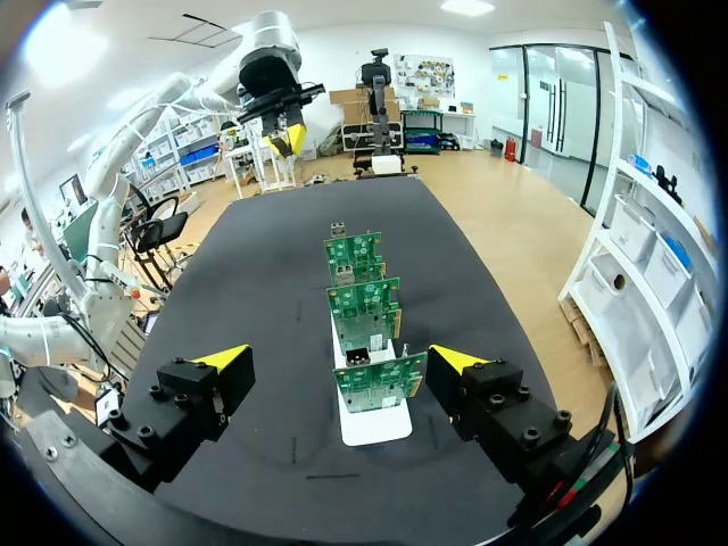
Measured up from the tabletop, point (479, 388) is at 0.22 m.
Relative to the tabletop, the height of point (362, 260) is 0.11 m.
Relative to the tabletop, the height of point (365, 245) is 0.13 m.
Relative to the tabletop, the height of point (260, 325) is 0.00 m.
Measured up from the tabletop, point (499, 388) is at 0.21 m.
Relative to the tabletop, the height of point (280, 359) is 0.00 m.
